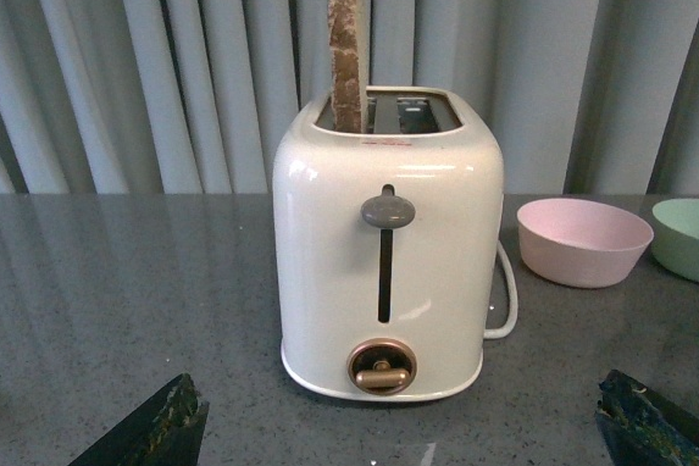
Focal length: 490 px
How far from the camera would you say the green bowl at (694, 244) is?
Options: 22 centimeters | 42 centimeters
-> 42 centimeters
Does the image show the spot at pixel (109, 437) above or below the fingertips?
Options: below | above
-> below
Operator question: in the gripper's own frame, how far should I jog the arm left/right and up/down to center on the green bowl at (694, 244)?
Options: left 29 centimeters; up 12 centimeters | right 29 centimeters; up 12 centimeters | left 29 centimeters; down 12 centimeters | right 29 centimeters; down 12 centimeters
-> right 29 centimeters; down 12 centimeters
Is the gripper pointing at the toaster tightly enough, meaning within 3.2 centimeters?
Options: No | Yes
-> Yes
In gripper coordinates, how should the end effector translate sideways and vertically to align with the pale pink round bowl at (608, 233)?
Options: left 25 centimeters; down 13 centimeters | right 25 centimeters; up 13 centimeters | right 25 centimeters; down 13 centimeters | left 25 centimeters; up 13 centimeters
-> right 25 centimeters; down 13 centimeters
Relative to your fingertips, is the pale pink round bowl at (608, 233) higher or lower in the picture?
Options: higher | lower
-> higher
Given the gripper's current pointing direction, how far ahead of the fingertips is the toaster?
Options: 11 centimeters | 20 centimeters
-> 11 centimeters
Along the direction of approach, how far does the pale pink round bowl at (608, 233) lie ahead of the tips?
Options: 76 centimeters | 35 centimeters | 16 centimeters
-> 35 centimeters
